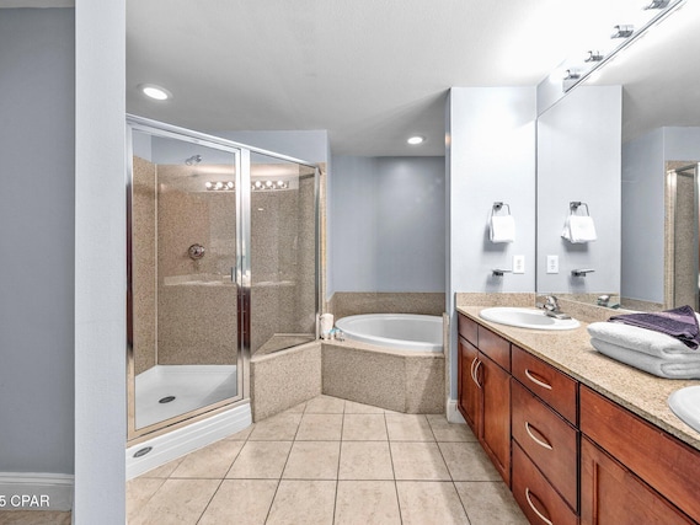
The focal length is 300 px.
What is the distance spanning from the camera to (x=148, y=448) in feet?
5.55

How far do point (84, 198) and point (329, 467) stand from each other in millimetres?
1660

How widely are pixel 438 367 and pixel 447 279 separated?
0.65 metres

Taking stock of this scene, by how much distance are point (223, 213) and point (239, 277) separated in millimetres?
504

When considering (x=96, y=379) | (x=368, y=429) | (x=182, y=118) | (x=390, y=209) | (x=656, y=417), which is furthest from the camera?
(x=390, y=209)

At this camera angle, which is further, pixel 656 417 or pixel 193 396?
pixel 193 396

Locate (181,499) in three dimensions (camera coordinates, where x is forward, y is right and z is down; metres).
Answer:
(1.47, -0.81, 1.14)

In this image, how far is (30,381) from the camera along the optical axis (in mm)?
1464

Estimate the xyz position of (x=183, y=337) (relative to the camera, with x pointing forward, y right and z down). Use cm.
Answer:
(245, -133, 60)

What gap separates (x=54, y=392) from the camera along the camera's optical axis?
4.82ft

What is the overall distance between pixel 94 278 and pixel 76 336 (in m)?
0.18

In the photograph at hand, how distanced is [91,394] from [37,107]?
141 cm

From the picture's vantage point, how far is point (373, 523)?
1.31 m

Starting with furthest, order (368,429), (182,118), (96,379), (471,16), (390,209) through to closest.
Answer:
(390,209) → (182,118) → (368,429) → (471,16) → (96,379)

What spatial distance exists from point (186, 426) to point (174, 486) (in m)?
0.33

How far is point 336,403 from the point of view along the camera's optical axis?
237cm

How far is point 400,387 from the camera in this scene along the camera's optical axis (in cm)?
225

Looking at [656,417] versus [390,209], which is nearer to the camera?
[656,417]

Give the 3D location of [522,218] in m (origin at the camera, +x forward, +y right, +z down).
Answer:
(2.08, 1.20, -0.31)

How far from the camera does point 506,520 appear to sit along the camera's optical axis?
1.32m

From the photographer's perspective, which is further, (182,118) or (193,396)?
(182,118)

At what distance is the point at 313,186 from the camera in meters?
2.75

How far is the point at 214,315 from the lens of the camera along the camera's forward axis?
2.38 meters
